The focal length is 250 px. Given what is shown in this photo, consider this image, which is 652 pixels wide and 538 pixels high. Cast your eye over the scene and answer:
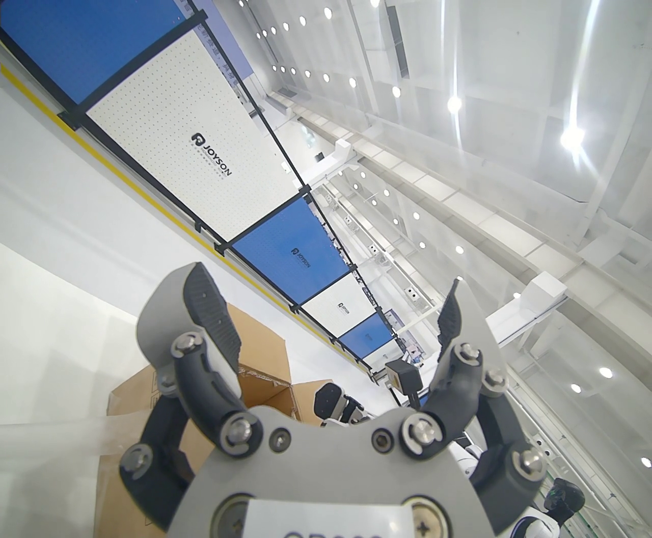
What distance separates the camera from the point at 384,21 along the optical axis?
4.867 meters

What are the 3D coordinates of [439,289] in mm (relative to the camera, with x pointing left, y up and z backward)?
(-3309, -649, -7527)

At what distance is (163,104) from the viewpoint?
1734 millimetres

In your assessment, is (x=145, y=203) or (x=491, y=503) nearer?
(x=491, y=503)

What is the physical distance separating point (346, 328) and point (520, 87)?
5163 mm

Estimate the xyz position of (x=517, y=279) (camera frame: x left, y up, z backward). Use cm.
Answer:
(-419.5, -25.7, -539.3)

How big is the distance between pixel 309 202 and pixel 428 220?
18.025 ft

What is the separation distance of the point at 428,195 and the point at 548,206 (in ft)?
8.759

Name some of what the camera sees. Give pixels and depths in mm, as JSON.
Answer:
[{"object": "brown cardboard box", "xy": [264, 356], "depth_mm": 532}]

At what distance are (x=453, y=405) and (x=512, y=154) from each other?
20.892ft

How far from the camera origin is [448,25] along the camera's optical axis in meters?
4.054

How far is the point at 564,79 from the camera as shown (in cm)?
329.1

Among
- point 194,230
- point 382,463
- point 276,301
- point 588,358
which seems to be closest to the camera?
point 382,463

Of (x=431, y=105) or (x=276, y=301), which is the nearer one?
(x=276, y=301)

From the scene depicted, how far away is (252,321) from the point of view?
55.6cm

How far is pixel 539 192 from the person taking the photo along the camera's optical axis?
4.688 meters

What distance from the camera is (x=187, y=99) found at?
1749 mm

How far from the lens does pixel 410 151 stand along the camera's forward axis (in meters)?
6.931
